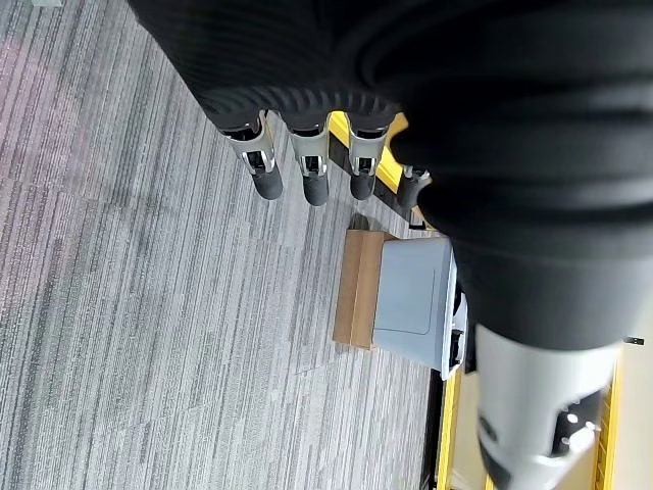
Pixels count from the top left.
How far away does point (190, 273) sit from the point where this was shot?
54.9 centimeters
What is the range offset of point (378, 430) behind point (268, 141)?
132.1 centimeters
Where along the depth axis is point (322, 175), counting from the camera?
16.6 centimeters
